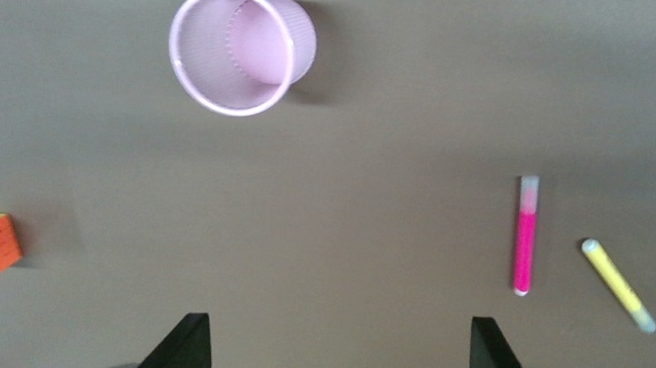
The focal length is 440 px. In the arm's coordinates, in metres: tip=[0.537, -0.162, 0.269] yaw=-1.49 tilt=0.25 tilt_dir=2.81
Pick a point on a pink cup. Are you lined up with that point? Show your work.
Pink cup: pixel (239, 48)
Going straight down, the gripper lands at: (386, 149)
Error right in the image ~ -0.133 m
Error up in the image ~ 0.097 m
Image right, in the arm's axes = (cos(yaw), sin(yaw)) = (cos(-1.49), sin(-1.49)) = (0.081, -0.997)
Image up, in the arm's axes = (-sin(yaw), cos(yaw)) = (0.997, 0.081)
Move = error right * image right + error up * image up = -0.133 * (0.081, -0.997) + 0.097 * (0.997, 0.081) = (0.086, 0.140) m
Goal = tip + move = (0.537, -0.162) + (0.086, 0.140) = (0.623, -0.022) m
Distance to move = sqrt(0.086**2 + 0.140**2) = 0.164 m
Lined up (within 0.02 m)? 0.164 >= 0.02, so no
